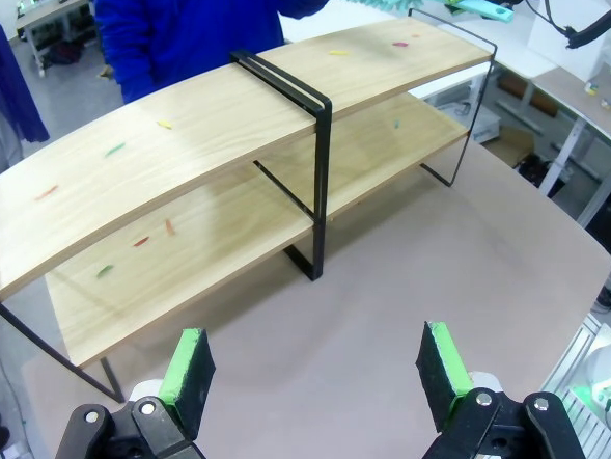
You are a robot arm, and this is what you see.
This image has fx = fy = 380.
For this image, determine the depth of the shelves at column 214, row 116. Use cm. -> 42.2 cm
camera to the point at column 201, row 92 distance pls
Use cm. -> 45.8 cm
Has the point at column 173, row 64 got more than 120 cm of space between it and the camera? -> no
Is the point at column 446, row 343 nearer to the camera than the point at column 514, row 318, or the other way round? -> the point at column 446, row 343
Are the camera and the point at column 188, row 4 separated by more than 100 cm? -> no
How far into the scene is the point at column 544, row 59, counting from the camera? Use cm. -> 159.8 cm
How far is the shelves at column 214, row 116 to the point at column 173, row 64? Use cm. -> 37.3 cm
